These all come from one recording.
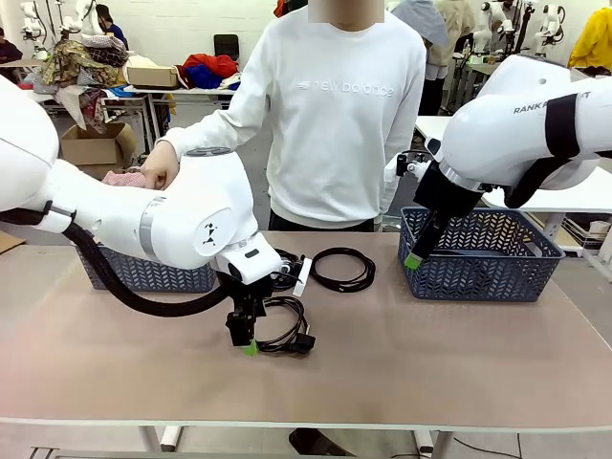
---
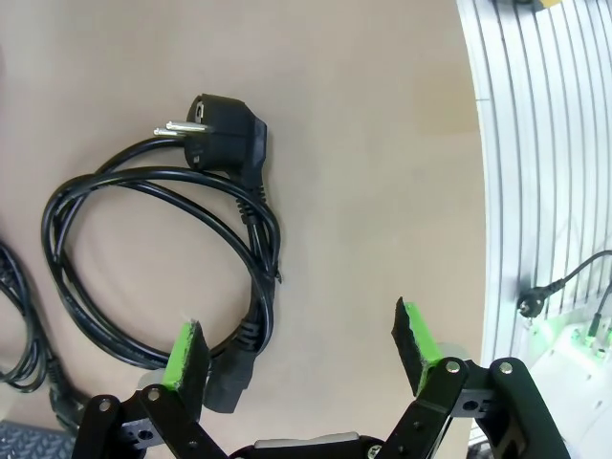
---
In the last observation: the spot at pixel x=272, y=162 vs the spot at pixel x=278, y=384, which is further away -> The spot at pixel x=278, y=384.
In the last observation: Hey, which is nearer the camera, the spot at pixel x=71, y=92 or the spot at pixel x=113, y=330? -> The spot at pixel x=71, y=92.
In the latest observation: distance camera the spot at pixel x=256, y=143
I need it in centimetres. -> 16.4 cm.
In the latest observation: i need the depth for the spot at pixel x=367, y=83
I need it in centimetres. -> 18.0 cm.
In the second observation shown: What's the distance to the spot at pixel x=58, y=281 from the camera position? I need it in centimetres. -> 18.1 cm.
